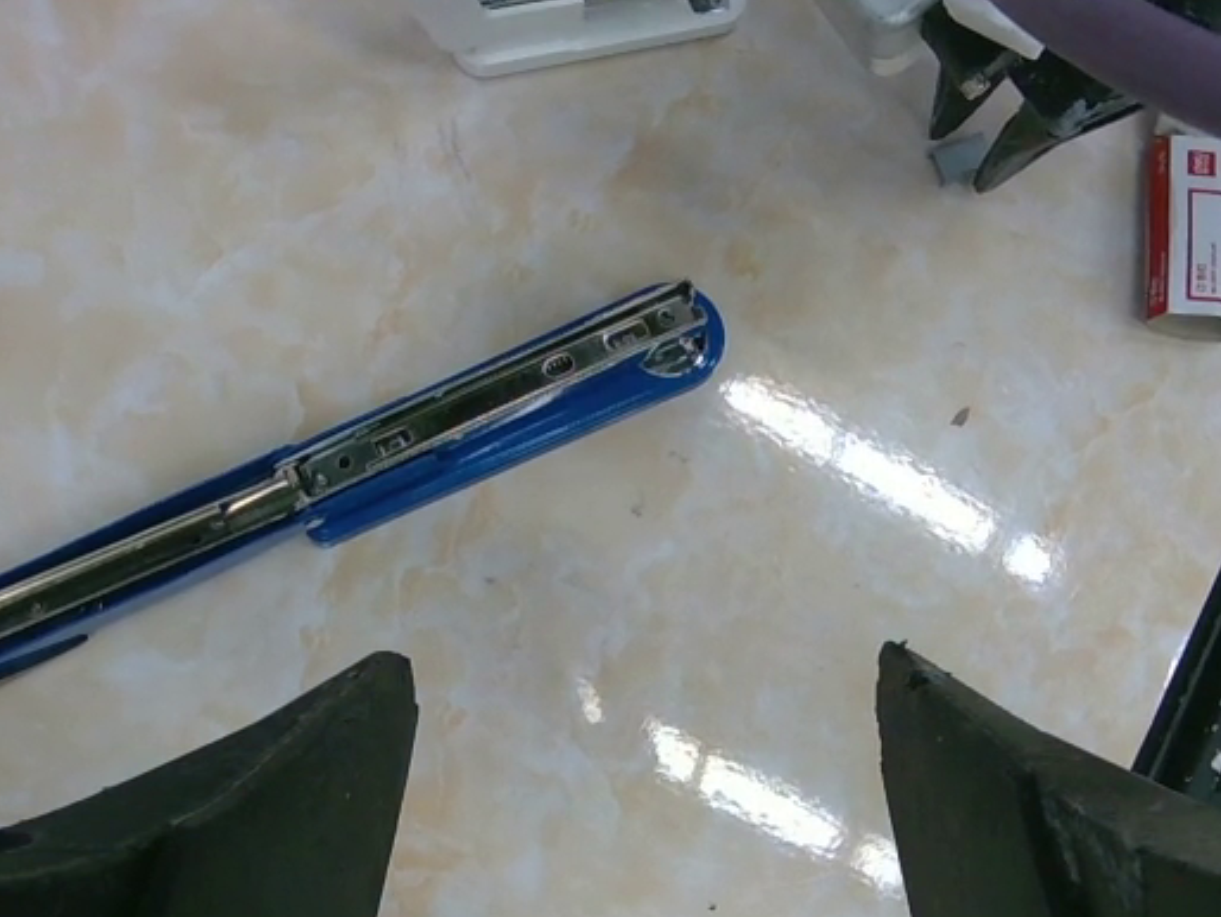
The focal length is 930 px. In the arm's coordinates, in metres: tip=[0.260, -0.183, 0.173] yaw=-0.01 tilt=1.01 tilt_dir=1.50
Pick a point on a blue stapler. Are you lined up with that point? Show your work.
Blue stapler: pixel (647, 350)
Where the gripper would land, going straight down: (599, 679)
Error right in the image ≈ 0.013 m
Error up in the image ≈ 0.102 m
Image right, in the arm's axes = (cos(yaw), sin(yaw)) = (cos(-0.01), sin(-0.01)) = (1.000, -0.010)
Image up, in the arm's axes = (-sin(yaw), cos(yaw)) = (0.010, 1.000)
Move = error right * image right + error up * image up = 0.013 * (1.000, -0.010) + 0.102 * (0.010, 1.000) = (0.014, 0.102) m
Goal = tip + move = (0.260, -0.183) + (0.014, 0.102) = (0.274, -0.081) m
Length of the move = sqrt(0.014^2 + 0.102^2) = 0.103 m
Lined up (within 0.02 m)? 0.103 >= 0.02, so no
